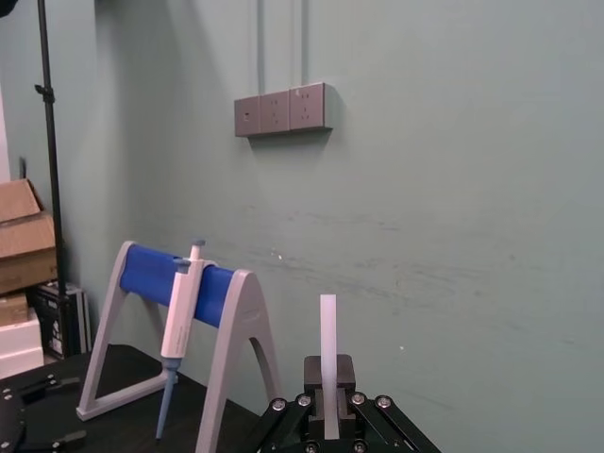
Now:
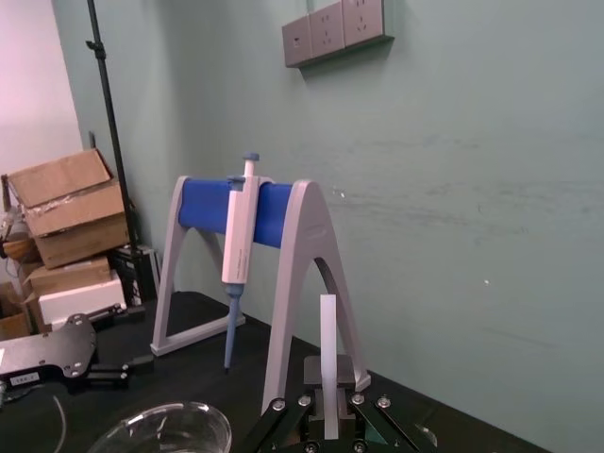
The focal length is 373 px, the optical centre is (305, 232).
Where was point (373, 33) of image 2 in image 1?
[314, 123]
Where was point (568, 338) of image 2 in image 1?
[465, 401]
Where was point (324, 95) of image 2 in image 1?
[268, 166]
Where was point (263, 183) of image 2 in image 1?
[207, 266]
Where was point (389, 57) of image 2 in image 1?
[328, 143]
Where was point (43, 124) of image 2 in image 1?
out of view
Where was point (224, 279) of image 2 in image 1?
[163, 354]
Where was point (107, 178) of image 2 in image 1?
[36, 211]
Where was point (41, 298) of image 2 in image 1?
out of view
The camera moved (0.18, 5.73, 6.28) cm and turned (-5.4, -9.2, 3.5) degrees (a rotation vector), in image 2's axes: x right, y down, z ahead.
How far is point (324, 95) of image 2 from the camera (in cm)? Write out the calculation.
Same point in image 1: (268, 166)
Lens distortion: small
Corrected for the turn = (268, 166) rotated by (5.4, 9.2, -3.5) degrees = (323, 130)
Disparity in y = 130 - 95 = 35 px
Pixels from centre = 130 - 232 = -102 px
Depth = (focal length * move down - pixels from centre * move ahead) / disparity = (373 * 5.73 - (-102) * 6.28) / 35 = (2137.29 - (-640.56)) / 35 = 2777.85 / 35 = 79.4 cm
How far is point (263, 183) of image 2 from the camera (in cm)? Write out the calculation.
Same point in image 1: (207, 266)
Lens distortion: small
Corrected for the turn = (207, 266) rotated by (5.4, 9.2, -3.5) degrees = (270, 234)
Disparity in y = 234 - 183 = 51 px
Pixels from centre = 234 - 232 = 2 px
Depth = (focal length * move down - pixels from centre * move ahead) / disparity = (373 * 5.73 - 2 * 6.28) / 51 = (2137.29 - 12.56) / 51 = 2124.73 / 51 = 41.7 cm
